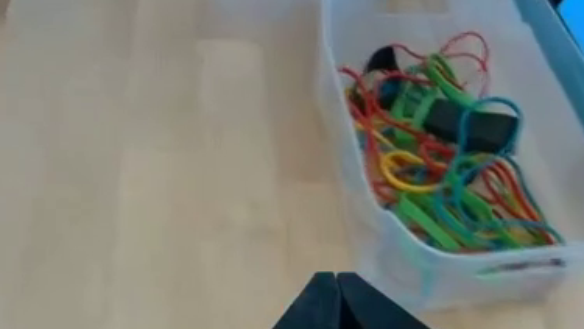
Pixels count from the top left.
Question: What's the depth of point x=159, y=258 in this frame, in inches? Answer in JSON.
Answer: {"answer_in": 10.6}

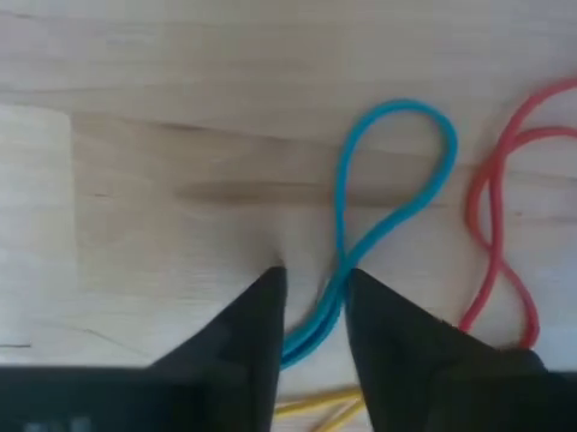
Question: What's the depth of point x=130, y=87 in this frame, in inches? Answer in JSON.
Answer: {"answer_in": 2.8}

